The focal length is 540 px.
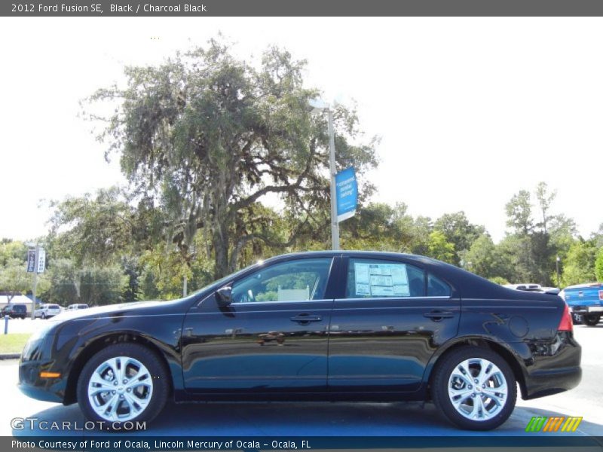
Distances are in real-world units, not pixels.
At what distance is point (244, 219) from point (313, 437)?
61.7 ft

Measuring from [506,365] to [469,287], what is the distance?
2.49 ft

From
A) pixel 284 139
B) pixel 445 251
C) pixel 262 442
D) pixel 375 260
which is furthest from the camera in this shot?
pixel 445 251

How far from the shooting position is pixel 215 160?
17547mm

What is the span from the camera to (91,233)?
20250 mm

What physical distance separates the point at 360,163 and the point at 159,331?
1633 cm

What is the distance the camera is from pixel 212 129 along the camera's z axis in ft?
56.0

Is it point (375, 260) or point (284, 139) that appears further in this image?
point (284, 139)

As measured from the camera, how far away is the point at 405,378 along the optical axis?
4.78m

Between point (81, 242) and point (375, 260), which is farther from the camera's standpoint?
point (81, 242)

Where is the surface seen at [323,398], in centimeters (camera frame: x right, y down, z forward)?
(20, 152, 476)

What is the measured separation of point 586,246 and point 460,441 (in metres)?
73.3

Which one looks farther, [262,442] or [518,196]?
[518,196]

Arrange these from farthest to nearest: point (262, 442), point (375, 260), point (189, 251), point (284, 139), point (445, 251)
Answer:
point (445, 251) > point (189, 251) > point (284, 139) > point (375, 260) > point (262, 442)

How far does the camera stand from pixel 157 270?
2594cm

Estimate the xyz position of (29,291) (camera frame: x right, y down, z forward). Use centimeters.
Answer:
(-3783, 916, 7506)

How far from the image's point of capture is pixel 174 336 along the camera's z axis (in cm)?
474

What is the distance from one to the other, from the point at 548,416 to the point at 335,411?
215 centimetres

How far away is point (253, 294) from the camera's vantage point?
5008 millimetres

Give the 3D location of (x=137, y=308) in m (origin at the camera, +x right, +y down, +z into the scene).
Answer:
(-1.48, 0.75, 4.88)

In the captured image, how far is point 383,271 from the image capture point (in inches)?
202

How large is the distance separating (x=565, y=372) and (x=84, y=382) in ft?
14.1

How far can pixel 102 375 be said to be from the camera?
15.4ft
